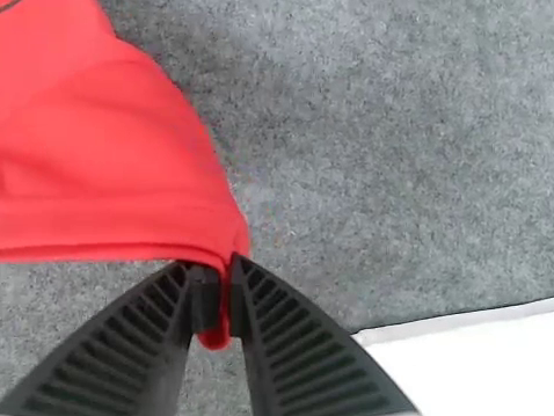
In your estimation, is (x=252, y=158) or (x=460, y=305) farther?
(x=460, y=305)

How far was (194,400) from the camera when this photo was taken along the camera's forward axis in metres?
0.300

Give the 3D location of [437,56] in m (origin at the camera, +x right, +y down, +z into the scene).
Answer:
(0.099, -0.094, 0.323)

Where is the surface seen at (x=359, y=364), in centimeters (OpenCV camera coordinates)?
(1.5, 2.8, 9.5)

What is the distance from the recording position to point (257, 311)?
0.373 feet

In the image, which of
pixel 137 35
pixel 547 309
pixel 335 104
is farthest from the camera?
pixel 547 309

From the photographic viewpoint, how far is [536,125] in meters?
0.348

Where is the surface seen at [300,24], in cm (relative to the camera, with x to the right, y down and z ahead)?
(1.4, -10.5, 29.6)

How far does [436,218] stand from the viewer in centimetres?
33.2

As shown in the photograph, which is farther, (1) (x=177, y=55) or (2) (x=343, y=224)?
(2) (x=343, y=224)

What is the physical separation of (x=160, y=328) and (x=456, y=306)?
272 mm

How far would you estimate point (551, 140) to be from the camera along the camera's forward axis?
0.353m

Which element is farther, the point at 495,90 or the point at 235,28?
the point at 495,90

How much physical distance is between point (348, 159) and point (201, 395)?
16.0 cm

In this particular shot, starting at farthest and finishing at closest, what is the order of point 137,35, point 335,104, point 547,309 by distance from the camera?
point 547,309 → point 335,104 → point 137,35

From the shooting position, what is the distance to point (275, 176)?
300mm

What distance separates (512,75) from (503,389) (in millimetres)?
201

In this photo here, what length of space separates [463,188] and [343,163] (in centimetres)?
8.3

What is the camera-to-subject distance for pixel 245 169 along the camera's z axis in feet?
0.966

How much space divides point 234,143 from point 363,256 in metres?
0.105

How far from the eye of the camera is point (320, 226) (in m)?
0.311

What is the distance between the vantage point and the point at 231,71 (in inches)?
11.30

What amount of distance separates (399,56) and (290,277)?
0.149 metres
